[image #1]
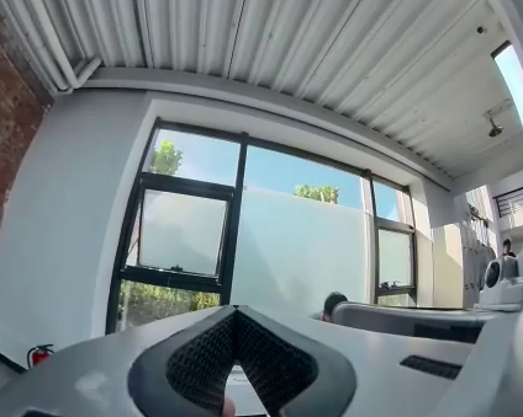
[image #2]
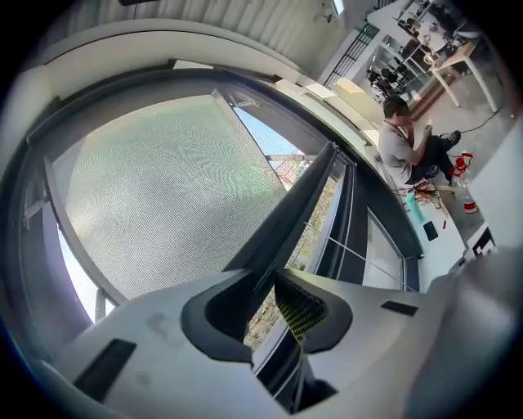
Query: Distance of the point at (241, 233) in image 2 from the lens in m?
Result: 0.48 m or so.
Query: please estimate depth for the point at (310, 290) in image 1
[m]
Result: Depth: 1.73 m.
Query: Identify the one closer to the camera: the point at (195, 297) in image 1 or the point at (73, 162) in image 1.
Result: Should be the point at (73, 162) in image 1.
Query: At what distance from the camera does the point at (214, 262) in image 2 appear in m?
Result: Around 0.39 m.
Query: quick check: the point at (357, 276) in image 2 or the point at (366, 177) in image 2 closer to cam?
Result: The closer one is the point at (357, 276) in image 2.
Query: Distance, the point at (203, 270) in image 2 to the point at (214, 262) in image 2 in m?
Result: Approximately 0.05 m.
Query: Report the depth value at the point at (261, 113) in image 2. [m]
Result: Roughly 0.47 m from the viewpoint.
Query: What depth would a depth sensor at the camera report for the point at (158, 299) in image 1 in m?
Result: 1.41 m, roughly.
